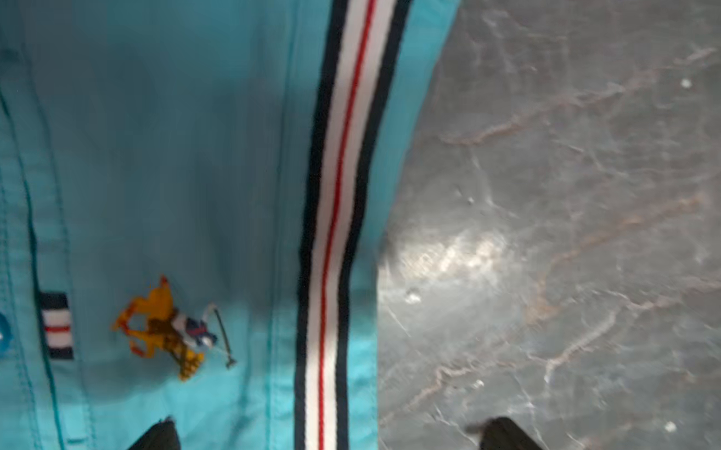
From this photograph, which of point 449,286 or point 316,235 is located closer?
point 316,235

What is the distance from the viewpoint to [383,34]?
9.2cm

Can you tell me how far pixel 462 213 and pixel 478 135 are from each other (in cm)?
2.6

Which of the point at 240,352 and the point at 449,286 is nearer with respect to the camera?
the point at 240,352

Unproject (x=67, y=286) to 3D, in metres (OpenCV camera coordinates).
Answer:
(-0.083, 0.016, 0.097)

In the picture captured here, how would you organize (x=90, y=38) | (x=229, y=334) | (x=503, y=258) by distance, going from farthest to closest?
(x=503, y=258) → (x=229, y=334) → (x=90, y=38)

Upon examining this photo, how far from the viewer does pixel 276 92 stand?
93 mm

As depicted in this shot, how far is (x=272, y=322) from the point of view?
0.113 metres

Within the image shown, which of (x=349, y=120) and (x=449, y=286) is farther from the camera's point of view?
(x=449, y=286)

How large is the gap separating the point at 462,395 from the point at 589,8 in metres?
0.143

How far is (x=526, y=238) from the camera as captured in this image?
14.4 cm

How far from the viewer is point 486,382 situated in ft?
0.538

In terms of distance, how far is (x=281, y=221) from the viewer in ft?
0.341

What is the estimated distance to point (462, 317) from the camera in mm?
152

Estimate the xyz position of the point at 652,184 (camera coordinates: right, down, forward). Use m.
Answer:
(0.107, -0.014, 0.145)

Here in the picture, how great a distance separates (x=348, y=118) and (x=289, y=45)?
0.073 feet

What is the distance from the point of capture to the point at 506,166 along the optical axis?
0.441 feet

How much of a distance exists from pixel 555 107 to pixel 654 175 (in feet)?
0.158

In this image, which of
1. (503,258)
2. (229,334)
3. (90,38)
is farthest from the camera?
(503,258)

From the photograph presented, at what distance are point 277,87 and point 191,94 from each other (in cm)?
2.2

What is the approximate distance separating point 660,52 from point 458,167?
0.239 ft

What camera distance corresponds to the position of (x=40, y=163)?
0.289 ft

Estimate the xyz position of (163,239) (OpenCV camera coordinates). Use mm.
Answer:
(-55, 4, 99)
